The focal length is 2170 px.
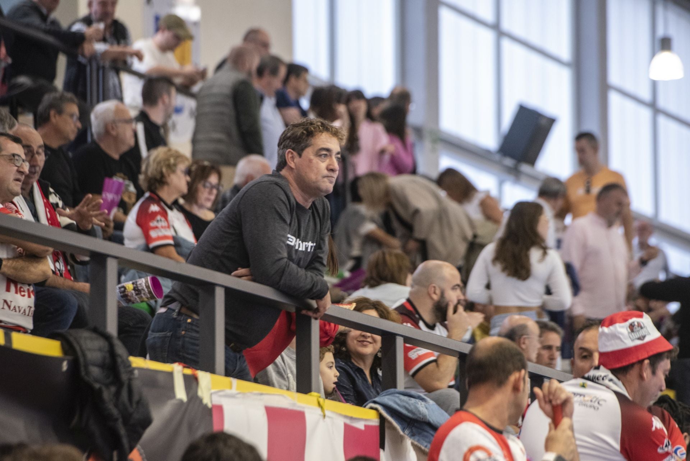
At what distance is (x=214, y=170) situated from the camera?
12.5 m

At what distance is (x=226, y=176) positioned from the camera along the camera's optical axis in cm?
1664

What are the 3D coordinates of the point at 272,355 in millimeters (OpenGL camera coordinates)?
(-268, -459, -7965)

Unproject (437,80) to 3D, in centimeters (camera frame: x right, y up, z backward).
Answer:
(128, 207, -2995)

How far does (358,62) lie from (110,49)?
12.7 m

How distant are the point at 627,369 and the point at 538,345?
357 cm

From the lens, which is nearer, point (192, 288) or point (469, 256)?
point (192, 288)

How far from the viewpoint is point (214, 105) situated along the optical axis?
16922 mm

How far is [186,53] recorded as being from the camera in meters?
22.0

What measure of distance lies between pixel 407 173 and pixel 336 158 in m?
12.8

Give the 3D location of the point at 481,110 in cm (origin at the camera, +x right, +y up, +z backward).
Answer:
(201, 176, -3177)

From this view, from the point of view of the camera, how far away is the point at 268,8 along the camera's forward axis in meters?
25.5

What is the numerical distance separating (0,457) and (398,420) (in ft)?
11.5

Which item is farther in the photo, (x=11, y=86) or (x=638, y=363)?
(x=11, y=86)

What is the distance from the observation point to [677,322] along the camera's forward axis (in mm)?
13906

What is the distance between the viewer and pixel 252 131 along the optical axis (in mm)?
16641

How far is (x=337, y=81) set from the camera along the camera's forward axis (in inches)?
1106

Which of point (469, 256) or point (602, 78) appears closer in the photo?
point (469, 256)

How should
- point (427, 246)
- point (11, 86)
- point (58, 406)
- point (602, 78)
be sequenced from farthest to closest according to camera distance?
point (602, 78), point (427, 246), point (11, 86), point (58, 406)

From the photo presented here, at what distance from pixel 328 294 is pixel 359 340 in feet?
6.35

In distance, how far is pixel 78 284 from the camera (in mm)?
8891

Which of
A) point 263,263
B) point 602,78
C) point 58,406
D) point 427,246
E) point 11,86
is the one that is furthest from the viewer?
point 602,78

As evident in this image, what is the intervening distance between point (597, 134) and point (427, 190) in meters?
16.7
